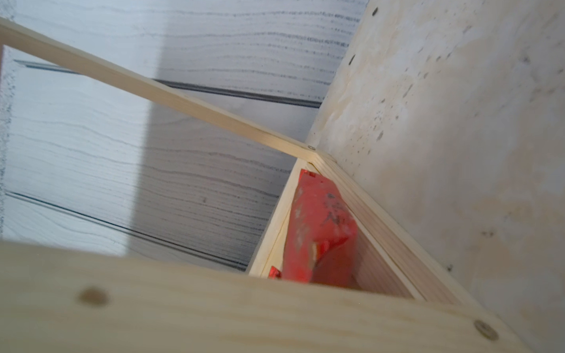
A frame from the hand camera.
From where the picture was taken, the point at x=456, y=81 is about 12 centimeters away.
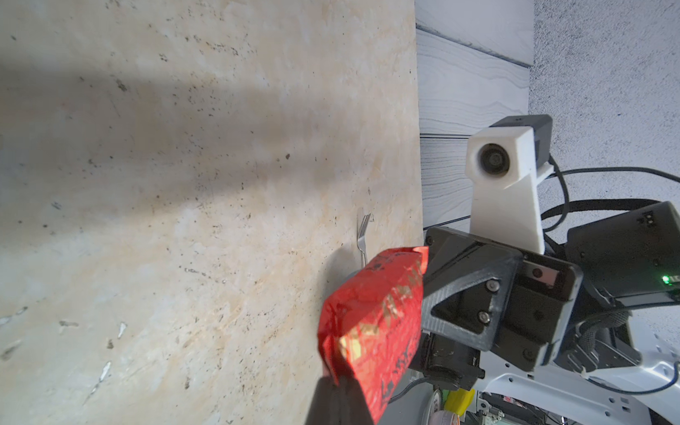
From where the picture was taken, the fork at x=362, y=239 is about 41 centimeters away.
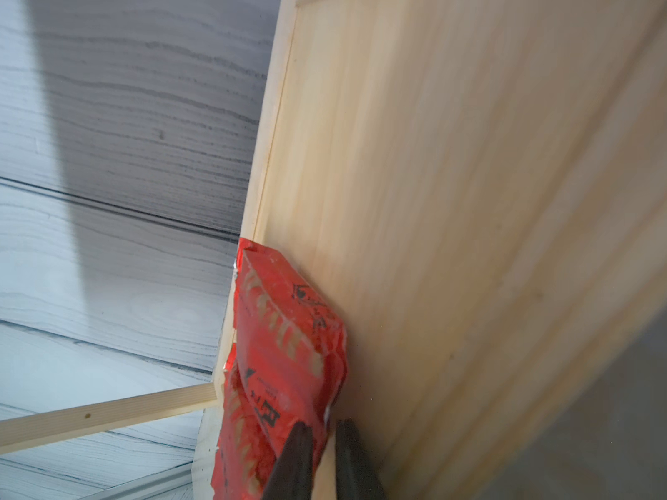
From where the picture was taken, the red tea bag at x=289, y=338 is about 9 centimeters away.
